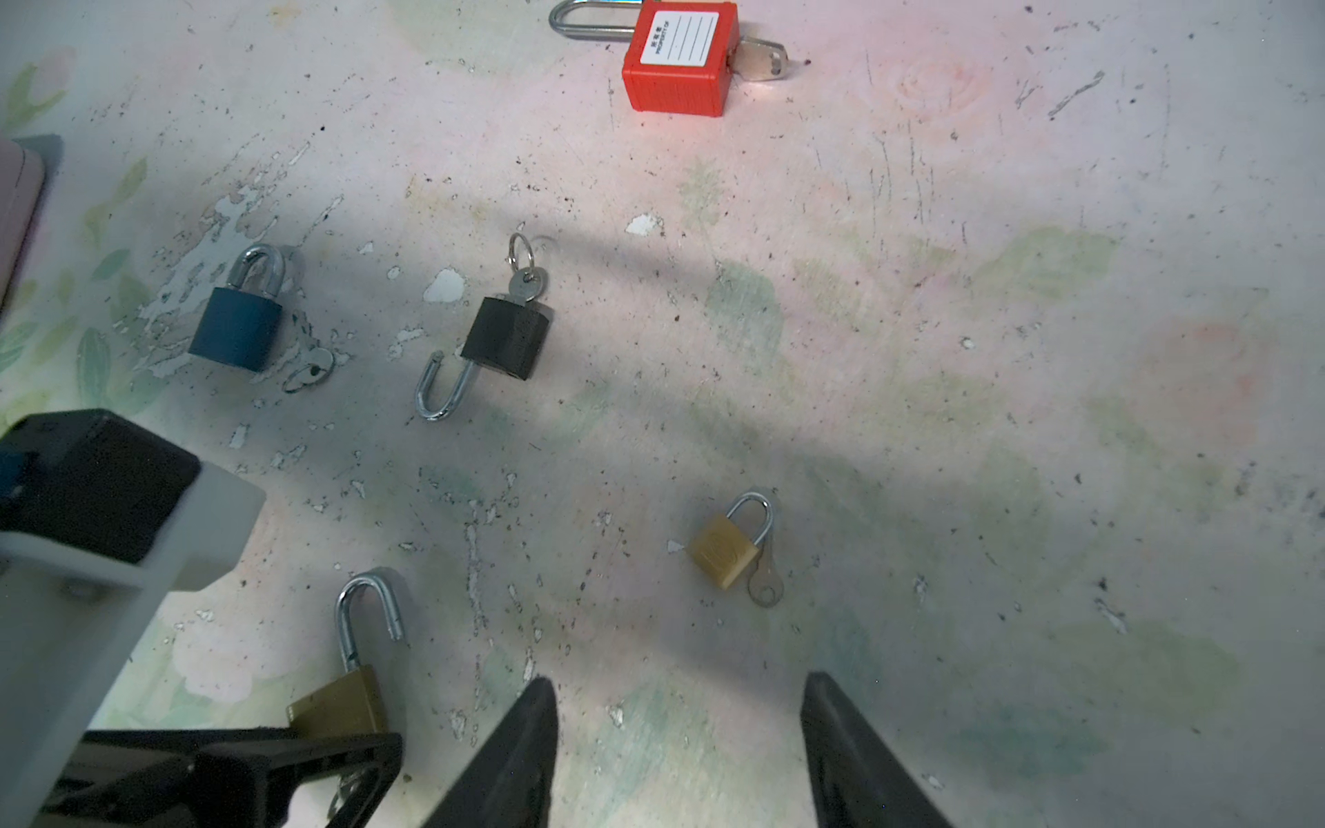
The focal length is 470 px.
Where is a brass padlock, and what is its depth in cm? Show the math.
Pixel: (724, 550)
Opposite edges: (704, 570), (769, 500)
Apparent span = sqrt((769 - 704)^2 + (570 - 500)^2) = 96 px
True span: about 3.6 cm
Depth = focal length * true span / apparent span = 470 * 3.6 / 96 = 17.6 cm
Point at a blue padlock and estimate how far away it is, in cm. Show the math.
Pixel: (241, 317)
Opposite edges: (224, 364), (265, 243)
Apparent span = sqrt((265 - 224)^2 + (364 - 243)^2) = 128 px
True span: about 6.4 cm
Depth = focal length * true span / apparent span = 470 * 6.4 / 128 = 23.5 cm
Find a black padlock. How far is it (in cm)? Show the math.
Pixel: (508, 332)
Opposite edges: (472, 325), (533, 366)
Apparent span = sqrt((533 - 472)^2 + (366 - 325)^2) = 73 px
True span: about 3.3 cm
Depth = focal length * true span / apparent span = 470 * 3.3 / 73 = 21.2 cm
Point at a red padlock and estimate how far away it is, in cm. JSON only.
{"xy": [687, 50], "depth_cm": 20.6}
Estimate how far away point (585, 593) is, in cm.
18.8
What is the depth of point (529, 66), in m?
0.247
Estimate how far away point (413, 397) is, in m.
0.220
